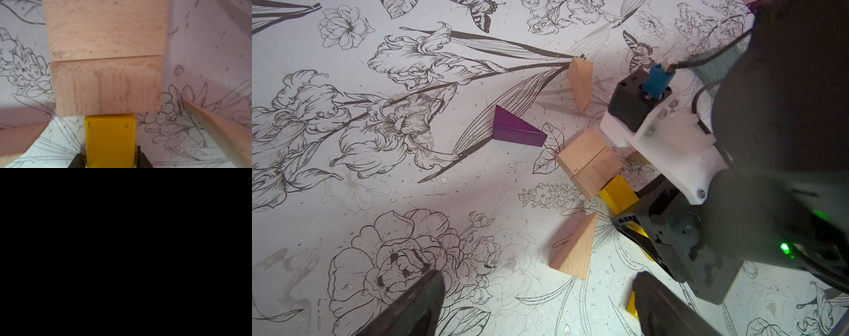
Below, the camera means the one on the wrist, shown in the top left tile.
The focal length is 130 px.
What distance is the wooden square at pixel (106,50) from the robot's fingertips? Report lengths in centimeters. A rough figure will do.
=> About 7 centimeters.
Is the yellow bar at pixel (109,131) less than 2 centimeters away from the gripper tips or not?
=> No.
